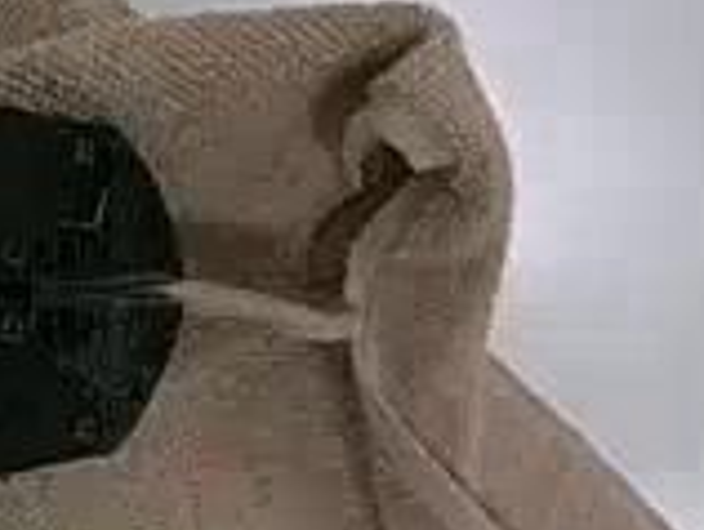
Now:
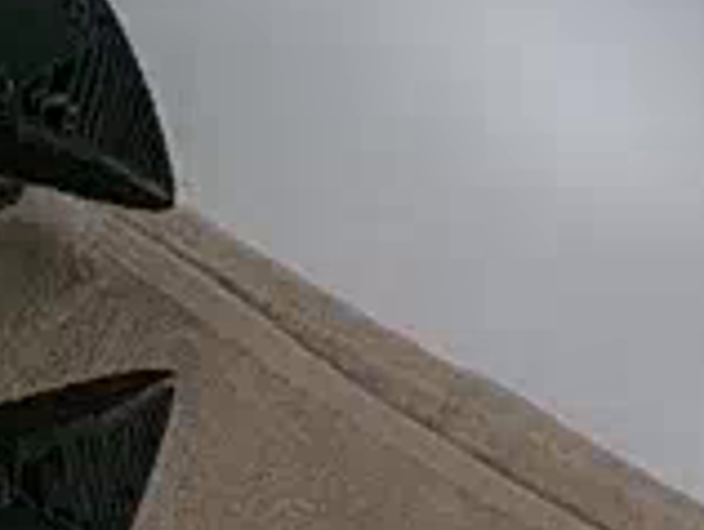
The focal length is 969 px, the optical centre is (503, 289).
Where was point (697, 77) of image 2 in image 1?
out of view
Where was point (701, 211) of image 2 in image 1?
[530, 82]
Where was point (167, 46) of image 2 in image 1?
out of view
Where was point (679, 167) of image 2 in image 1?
[507, 25]
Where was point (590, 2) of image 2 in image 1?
out of view
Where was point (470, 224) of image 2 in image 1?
[247, 7]
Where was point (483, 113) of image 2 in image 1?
out of view
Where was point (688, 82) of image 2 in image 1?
out of view
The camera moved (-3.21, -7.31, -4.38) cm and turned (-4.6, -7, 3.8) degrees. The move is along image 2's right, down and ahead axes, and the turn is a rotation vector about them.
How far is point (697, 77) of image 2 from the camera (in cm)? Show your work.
Same point in image 1: out of view, so can't triangulate
Estimated depth ≈ 37.3 cm
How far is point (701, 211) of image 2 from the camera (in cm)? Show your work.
Same point in image 1: (530, 82)
Lens distortion: small
With the camera's turn undone = (530, 82) rotated by (4.6, 7, -3.8) degrees = (634, -9)
Disparity in y = -9 - 211 = -220 px
Pixels from centre = -9 - 289 = -298 px
Depth = (focal length * move down - pixels from centre * move ahead) / disparity = (969 * (-7.31) - (-298) * (-4.38)) / (-220) = (-7083.39 - 1305.24) / (-220) = -8388.63 / (-220) = 38.1 cm
